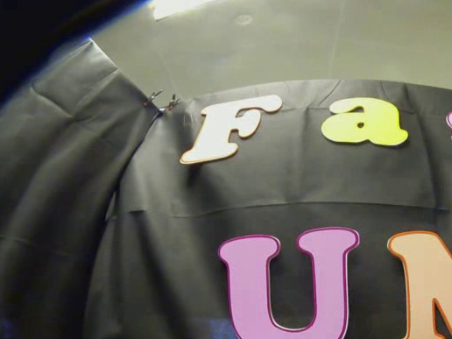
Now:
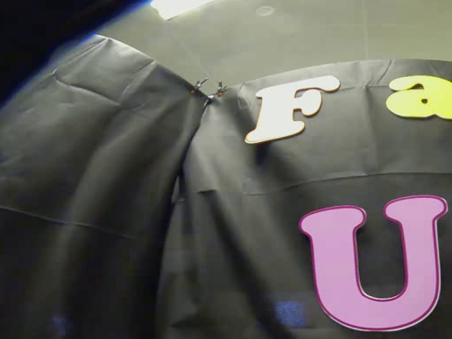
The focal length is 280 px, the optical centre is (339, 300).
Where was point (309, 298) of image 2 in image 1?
[224, 324]
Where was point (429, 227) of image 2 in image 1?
[340, 260]
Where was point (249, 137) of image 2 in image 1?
[184, 157]
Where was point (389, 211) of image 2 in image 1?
[302, 242]
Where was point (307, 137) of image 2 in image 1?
[238, 161]
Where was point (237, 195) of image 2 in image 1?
[165, 217]
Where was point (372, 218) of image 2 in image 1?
[286, 249]
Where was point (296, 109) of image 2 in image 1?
[233, 130]
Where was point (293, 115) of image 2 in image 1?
[230, 136]
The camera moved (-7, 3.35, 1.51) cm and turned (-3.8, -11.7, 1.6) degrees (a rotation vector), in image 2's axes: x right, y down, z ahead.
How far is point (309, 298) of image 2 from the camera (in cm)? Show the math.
Match in image 1: (224, 324)
Lens distortion: too large to triangulate
Estimated depth ≈ 65.3 cm
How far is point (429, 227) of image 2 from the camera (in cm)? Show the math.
Match in image 1: (340, 260)
Lens distortion: too large to triangulate
Estimated depth ≈ 53.5 cm
